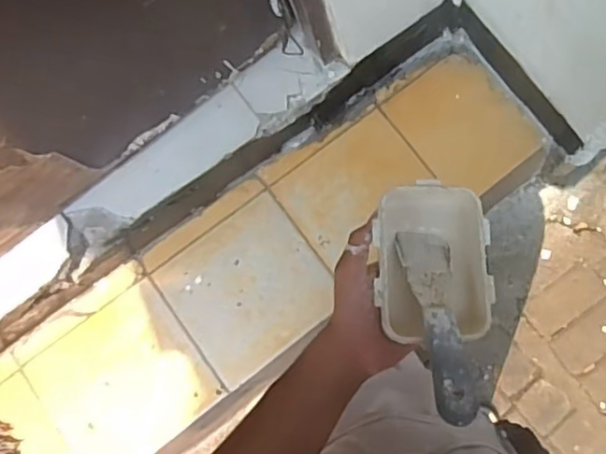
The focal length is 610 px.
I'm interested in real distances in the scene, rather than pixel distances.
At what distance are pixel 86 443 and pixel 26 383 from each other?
16.7 centimetres

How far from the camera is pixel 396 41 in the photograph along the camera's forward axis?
4.066ft

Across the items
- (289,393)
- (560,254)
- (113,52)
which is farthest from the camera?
(560,254)

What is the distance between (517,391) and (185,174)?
0.885 m

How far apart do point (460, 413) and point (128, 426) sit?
3.147ft

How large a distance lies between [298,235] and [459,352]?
0.822 metres

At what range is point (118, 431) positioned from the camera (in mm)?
1275

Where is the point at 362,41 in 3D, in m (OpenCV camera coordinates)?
(0.117, -0.361, 1.159)

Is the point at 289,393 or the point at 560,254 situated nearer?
the point at 289,393

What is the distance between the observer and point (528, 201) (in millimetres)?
1454

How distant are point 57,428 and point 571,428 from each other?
106.8cm

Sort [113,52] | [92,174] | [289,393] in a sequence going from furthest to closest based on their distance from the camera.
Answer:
[92,174]
[113,52]
[289,393]

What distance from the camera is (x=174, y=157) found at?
124.3 cm

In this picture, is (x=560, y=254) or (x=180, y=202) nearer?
(x=180, y=202)

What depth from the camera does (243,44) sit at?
3.672 feet

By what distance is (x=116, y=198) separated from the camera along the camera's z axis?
1225 mm

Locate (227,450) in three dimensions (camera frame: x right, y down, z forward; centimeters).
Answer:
(-5.3, 16.9, 49.9)

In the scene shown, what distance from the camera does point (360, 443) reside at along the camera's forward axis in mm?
552

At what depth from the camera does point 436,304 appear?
0.516 m

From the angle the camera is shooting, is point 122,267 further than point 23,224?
Yes

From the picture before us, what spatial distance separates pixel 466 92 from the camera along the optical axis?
50.34 inches

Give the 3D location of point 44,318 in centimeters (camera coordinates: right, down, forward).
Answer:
(-47.8, 16.8, 129.3)

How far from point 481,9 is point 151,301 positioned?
34.19 inches
